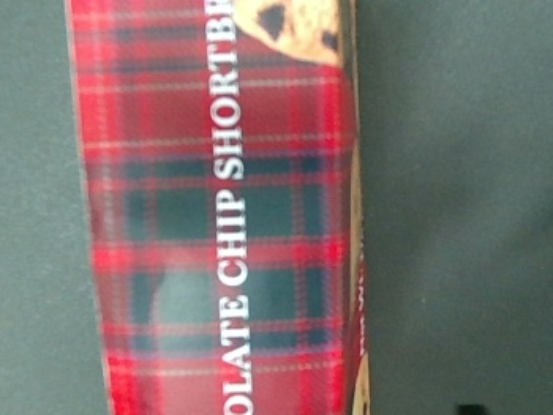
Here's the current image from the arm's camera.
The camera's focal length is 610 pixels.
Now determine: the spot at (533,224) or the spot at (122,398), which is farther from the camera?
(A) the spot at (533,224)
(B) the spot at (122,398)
(A) the spot at (533,224)
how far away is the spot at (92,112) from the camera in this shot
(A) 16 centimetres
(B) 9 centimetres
(B) 9 centimetres
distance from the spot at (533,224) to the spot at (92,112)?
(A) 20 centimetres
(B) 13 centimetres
(B) 13 centimetres
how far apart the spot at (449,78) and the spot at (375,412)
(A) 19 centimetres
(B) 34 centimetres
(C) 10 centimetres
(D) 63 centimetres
(C) 10 centimetres
